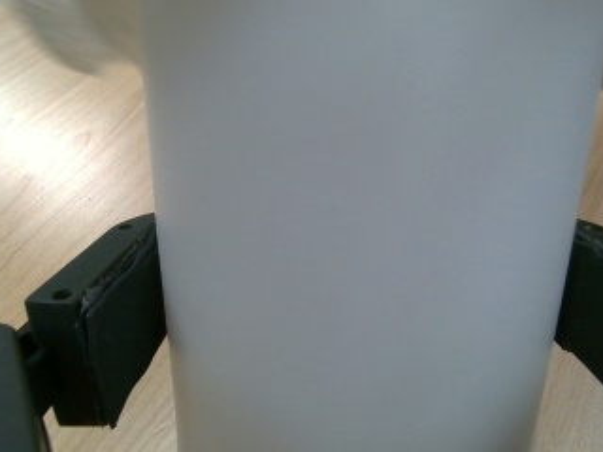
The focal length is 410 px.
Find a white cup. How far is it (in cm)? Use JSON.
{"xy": [372, 125], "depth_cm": 5.3}
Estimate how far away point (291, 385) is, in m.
0.066
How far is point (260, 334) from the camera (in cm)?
6.5
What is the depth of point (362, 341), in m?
0.062
